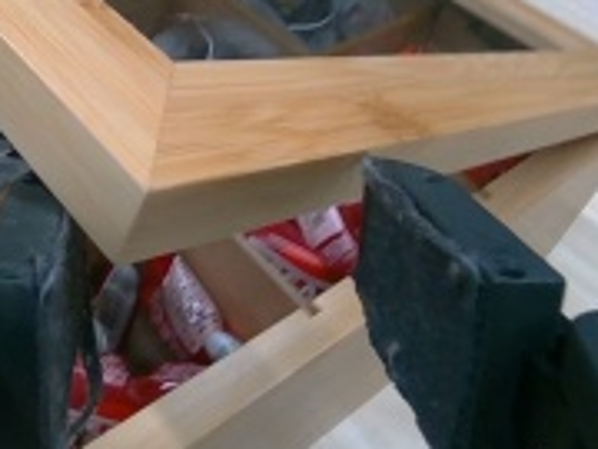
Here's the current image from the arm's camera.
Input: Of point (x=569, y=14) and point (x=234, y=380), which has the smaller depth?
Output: Point (x=234, y=380).
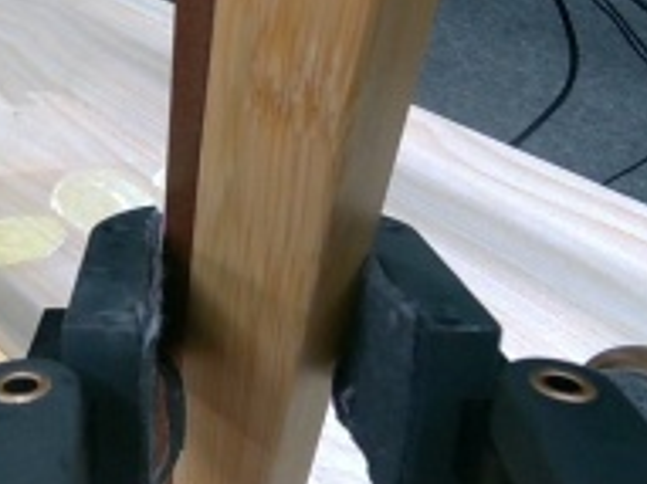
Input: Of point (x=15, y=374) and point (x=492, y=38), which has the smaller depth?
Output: Point (x=15, y=374).
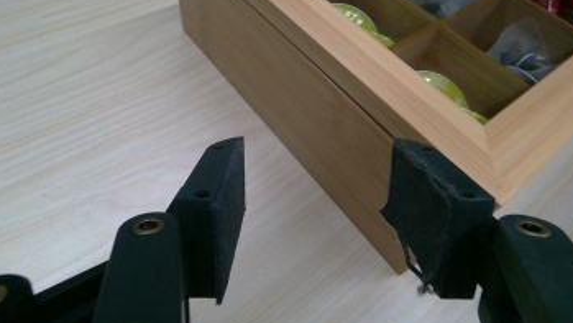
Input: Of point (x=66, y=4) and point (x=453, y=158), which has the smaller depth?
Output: Point (x=453, y=158).
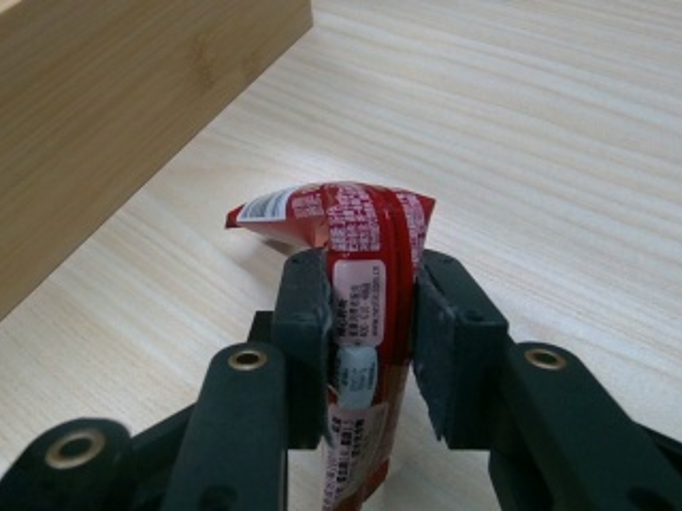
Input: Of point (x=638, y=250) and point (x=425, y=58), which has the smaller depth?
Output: Point (x=638, y=250).
